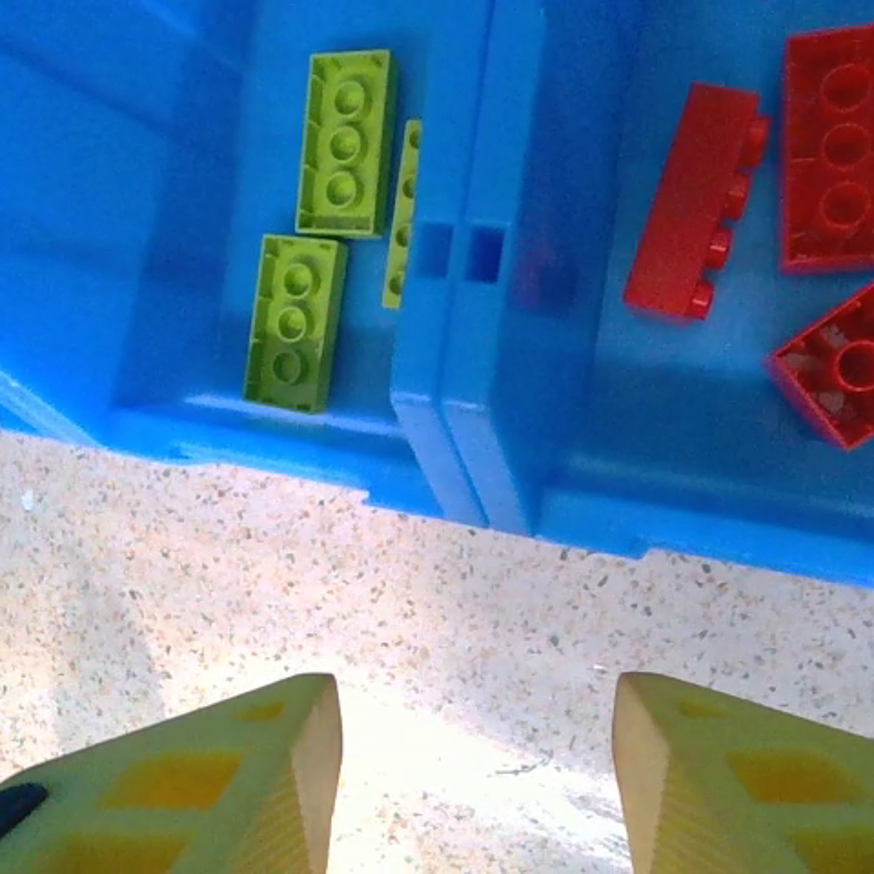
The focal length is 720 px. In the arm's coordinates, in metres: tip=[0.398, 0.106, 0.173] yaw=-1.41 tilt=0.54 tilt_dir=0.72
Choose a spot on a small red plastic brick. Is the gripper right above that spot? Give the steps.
Small red plastic brick: at (865, 365)
Going straight down, the gripper lands at: (613, 540)
Error right in the picture ≈ 0.069 m
Error up in the picture ≈ 0.054 m
Picture right, in the arm's axes = (cos(yaw), sin(yaw)) = (cos(-1.41), sin(-1.41)) = (0.160, -0.987)
Picture up, in the arm's axes = (-sin(yaw), cos(yaw)) = (0.987, 0.160)
Move = error right × picture right + error up × picture up = 0.069 × (0.160, -0.987) + 0.054 × (0.987, 0.160) = (0.064, -0.059) m
Target = tip + move = (0.398, 0.106) + (0.064, -0.059) = (0.462, 0.047) m
Length of the move = √(0.064² + (-0.059)²) = 0.087 m
Lined up (within 0.02 m)? 0.087 ≥ 0.02, so no
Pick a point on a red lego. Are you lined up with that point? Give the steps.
Red lego: at (849, 77)
Going straight down, the gripper lands at: (613, 540)
Error right in the picture ≈ 0.070 m
Error up in the picture ≈ 0.136 m
Picture right, in the arm's axes = (cos(yaw), sin(yaw)) = (cos(-1.41), sin(-1.41)) = (0.160, -0.987)
Picture up, in the arm's axes = (-sin(yaw), cos(yaw)) = (0.987, 0.160)
Move = error right × picture right + error up × picture up = 0.070 × (0.160, -0.987) + 0.136 × (0.987, 0.160) = (0.145, -0.047) m
Target = tip + move = (0.398, 0.106) + (0.145, -0.047) = (0.543, 0.059) m
Length of the move = √(0.145² + (-0.047)²) = 0.152 m
Lined up (within 0.02 m)? 0.152 ≥ 0.02, so no
